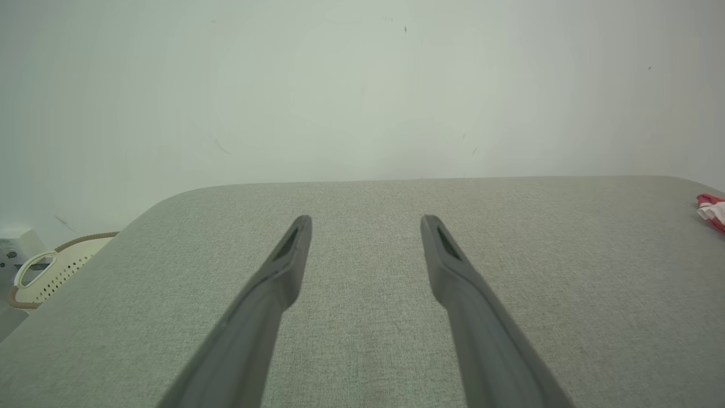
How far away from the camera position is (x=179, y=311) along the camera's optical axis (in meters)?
0.232

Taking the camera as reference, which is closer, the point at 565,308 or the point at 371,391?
the point at 371,391

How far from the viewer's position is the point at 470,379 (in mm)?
63

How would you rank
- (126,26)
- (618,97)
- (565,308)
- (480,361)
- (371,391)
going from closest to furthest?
(480,361) < (371,391) < (565,308) < (126,26) < (618,97)

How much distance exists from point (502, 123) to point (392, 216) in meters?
0.398

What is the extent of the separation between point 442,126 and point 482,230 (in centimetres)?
32.4

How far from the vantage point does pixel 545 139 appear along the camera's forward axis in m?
0.603

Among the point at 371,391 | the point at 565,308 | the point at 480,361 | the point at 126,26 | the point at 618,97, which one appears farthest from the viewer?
the point at 618,97

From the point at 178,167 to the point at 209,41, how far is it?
0.268 meters

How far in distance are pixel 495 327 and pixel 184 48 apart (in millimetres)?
631

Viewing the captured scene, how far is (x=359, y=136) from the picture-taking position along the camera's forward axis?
1.904 ft

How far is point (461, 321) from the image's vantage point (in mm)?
72

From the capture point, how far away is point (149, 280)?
0.266m

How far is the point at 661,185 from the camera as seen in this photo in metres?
0.457

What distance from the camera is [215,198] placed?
42.0 centimetres

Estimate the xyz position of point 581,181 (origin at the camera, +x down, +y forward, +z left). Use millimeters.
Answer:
(-25, 460, -379)

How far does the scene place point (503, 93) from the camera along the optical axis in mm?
555

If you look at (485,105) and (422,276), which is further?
(485,105)

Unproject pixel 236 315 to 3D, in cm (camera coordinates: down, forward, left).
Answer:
(2.8, 6.5, 2.9)

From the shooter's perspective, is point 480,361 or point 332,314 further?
point 332,314

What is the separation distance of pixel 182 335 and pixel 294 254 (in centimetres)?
19.4

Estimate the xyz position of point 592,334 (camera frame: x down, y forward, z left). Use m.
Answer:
(0.108, 0.207, -0.182)

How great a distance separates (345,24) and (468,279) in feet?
1.748
